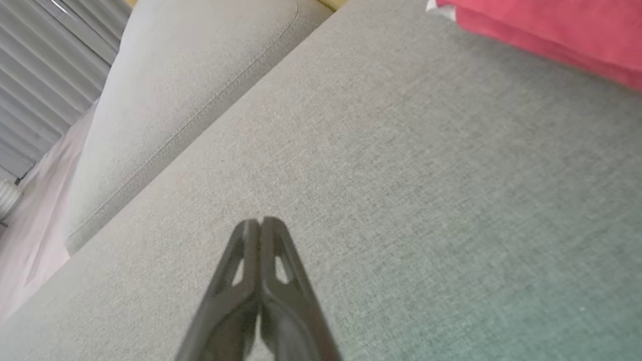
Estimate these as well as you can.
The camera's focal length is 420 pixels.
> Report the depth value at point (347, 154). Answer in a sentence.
The picture puts point (347, 154) at a depth of 0.217 m.
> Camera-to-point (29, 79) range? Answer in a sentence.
The distance between the camera and point (29, 79) comes out to 3.233 m.
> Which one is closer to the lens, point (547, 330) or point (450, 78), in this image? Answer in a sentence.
Looking at point (547, 330) and point (450, 78), the camera sits closer to point (547, 330).
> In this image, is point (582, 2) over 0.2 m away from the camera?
No
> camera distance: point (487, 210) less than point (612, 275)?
No
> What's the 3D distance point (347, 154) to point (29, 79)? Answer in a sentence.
distance from point (347, 154) to point (29, 79) is roughly 3.995 m
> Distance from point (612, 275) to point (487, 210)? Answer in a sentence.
The direct distance between point (487, 210) and point (612, 275) works out to 0.042 m.
